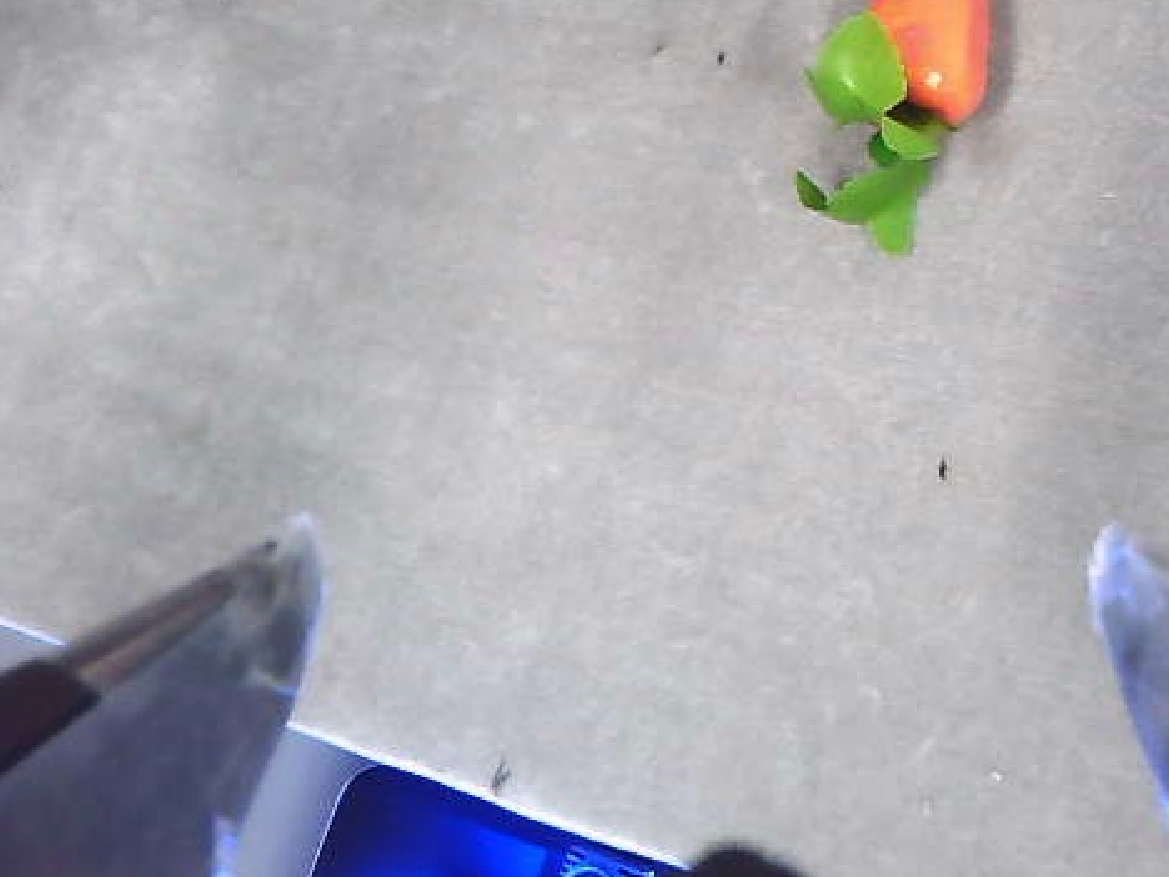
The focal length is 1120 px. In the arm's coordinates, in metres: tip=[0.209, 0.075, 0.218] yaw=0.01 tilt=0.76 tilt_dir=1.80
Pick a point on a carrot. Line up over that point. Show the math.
Carrot: at (932, 1)
Spot straight below the gripper: (854, 690)
Gap right in the image ~ 0.035 m
Gap up in the image ~ 0.201 m
Image right, in the arm's axes = (cos(yaw), sin(yaw)) = (cos(0.01), sin(0.01)) = (1.000, 0.010)
Image up, in the arm's axes = (-sin(yaw), cos(yaw)) = (-0.010, 1.000)
Move = gap right * image right + gap up * image up = 0.035 * (1.000, 0.010) + 0.201 * (-0.010, 1.000) = (0.033, 0.201) m
New position = tip + move = (0.209, 0.075) + (0.033, 0.201) = (0.242, 0.276) m
Distance to move = sqrt(0.033**2 + 0.201**2) = 0.204 m
Lined up already (within 0.02 m)? 0.204 >= 0.02, so no
